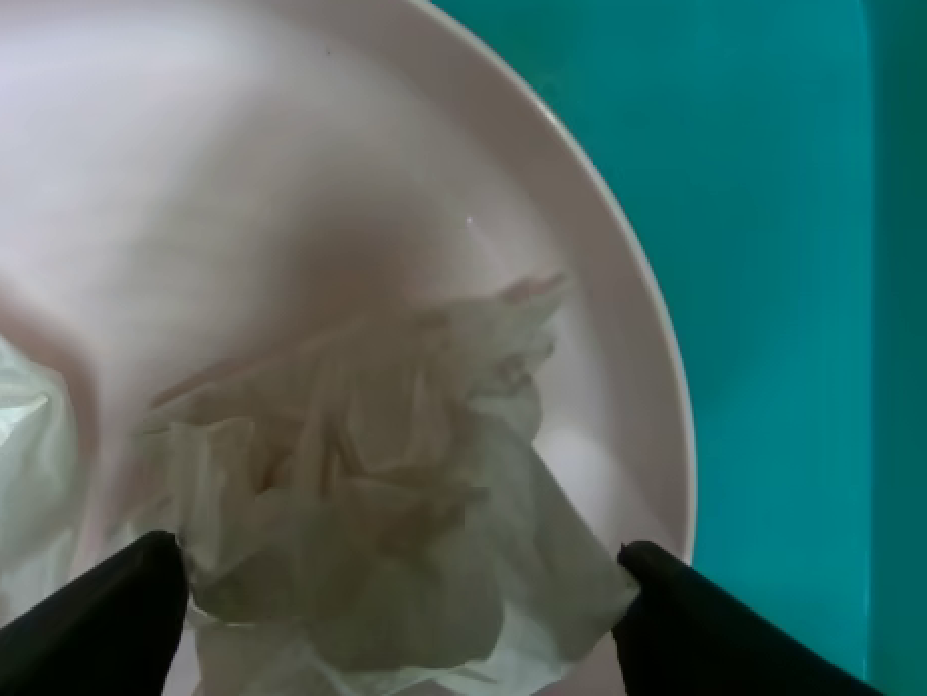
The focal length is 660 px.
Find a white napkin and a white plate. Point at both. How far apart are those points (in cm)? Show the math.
White napkin: pixel (403, 566), depth ≈ 9.0 cm
White plate: pixel (161, 161), depth ≈ 10.3 cm
Offset across the image ≈ 7.0 cm
Depth offset = 10.3 - 9.0 = 1.3 cm
Distance = √(offset across the image² + depth offset²) = √(7.0² + 1.3²) = 7.1 cm
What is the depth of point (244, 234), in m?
0.108
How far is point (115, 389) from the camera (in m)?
0.114
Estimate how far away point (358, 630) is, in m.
0.089
